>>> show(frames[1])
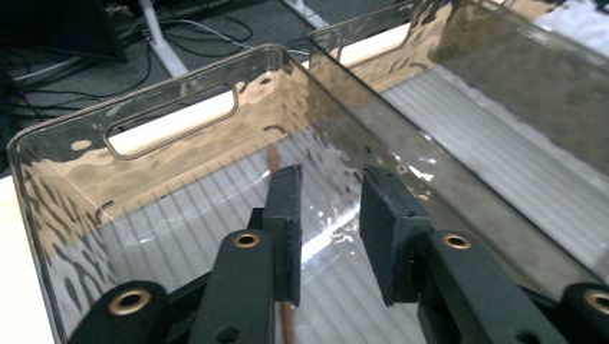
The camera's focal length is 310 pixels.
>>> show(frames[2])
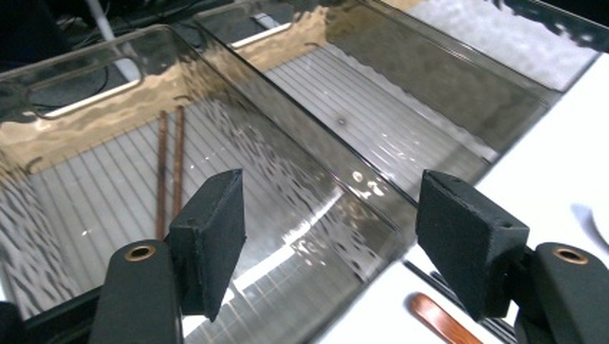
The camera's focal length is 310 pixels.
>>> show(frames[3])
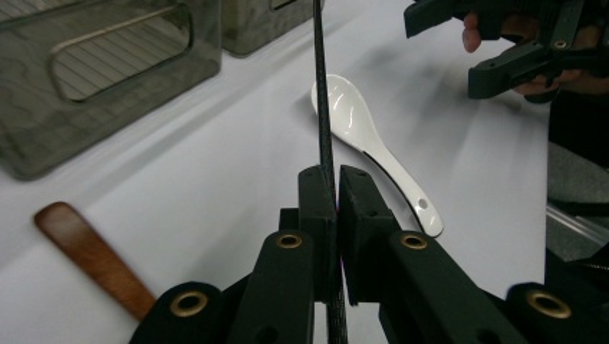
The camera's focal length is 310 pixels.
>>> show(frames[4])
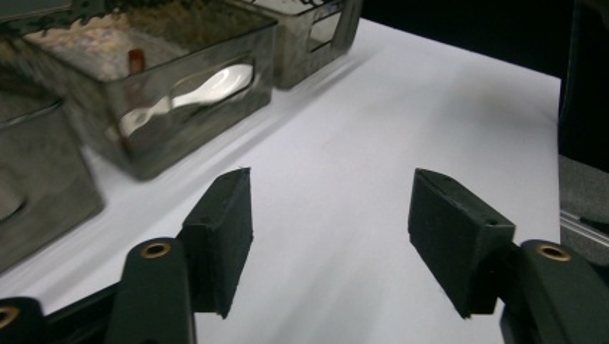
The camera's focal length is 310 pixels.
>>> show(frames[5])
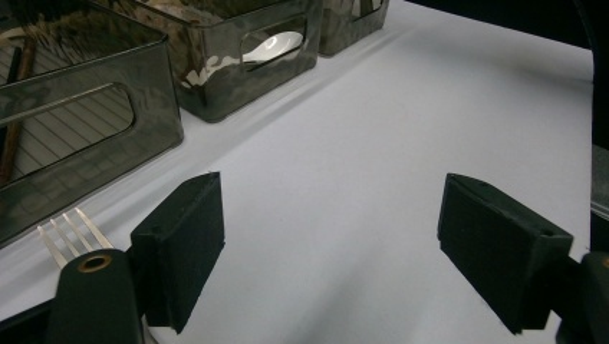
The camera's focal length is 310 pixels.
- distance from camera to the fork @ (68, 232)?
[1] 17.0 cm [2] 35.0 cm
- [1]
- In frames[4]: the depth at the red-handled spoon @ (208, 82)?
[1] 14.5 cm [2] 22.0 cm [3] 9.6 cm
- [2]
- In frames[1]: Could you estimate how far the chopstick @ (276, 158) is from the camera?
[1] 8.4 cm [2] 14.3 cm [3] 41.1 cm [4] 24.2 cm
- [4]
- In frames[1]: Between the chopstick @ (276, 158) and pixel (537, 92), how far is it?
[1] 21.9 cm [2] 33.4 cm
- [1]
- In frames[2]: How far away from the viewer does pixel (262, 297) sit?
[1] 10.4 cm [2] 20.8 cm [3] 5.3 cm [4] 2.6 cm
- [2]
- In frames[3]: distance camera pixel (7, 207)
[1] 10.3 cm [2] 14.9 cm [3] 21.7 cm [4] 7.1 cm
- [2]
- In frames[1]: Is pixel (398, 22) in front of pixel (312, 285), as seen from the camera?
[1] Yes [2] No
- [2]
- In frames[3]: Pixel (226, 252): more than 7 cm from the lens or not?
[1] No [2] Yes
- [2]
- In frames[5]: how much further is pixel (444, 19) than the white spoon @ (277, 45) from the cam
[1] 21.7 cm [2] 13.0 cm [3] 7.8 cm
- [1]
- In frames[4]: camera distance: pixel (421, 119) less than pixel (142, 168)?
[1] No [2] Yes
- [1]
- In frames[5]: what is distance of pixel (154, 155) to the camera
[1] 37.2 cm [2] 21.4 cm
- [2]
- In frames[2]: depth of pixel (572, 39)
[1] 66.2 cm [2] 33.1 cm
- [2]
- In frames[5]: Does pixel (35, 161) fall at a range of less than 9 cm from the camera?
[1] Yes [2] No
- [2]
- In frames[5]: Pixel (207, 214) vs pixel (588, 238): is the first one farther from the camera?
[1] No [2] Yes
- [1]
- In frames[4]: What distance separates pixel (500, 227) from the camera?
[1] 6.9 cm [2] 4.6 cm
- [1]
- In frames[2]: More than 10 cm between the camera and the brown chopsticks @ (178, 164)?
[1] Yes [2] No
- [1]
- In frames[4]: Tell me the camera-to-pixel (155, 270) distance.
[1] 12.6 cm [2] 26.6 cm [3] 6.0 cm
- [3]
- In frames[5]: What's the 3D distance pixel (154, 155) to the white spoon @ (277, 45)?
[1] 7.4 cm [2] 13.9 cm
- [2]
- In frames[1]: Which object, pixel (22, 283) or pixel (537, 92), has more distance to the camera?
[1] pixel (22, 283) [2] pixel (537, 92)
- [2]
